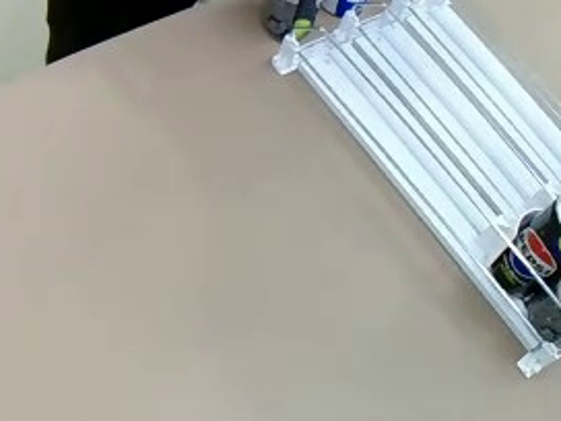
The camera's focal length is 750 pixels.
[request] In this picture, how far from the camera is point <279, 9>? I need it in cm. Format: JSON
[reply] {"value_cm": 70.0}
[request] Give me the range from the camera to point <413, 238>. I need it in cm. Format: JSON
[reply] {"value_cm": 65.7}
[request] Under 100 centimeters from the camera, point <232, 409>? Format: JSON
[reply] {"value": true}
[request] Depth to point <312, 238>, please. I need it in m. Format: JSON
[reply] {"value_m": 0.632}
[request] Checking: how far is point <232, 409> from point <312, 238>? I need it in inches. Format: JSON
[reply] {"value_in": 6.5}
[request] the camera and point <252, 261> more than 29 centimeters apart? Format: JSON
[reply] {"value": true}
